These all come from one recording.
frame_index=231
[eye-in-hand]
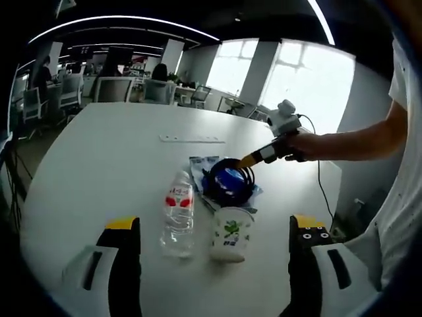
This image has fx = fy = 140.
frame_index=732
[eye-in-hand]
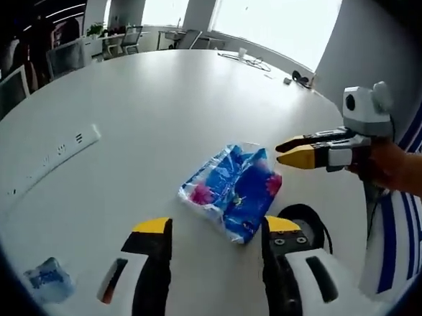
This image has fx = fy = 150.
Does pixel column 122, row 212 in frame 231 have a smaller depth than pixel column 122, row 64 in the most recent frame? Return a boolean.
true
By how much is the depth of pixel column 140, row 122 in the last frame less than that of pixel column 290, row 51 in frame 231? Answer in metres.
1.751 metres
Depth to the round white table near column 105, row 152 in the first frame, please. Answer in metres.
0.320 metres
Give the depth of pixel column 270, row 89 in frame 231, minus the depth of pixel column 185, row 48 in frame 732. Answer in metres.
1.582 metres
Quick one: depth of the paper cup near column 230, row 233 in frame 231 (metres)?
0.188 metres
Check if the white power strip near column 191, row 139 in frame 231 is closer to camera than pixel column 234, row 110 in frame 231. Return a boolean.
true
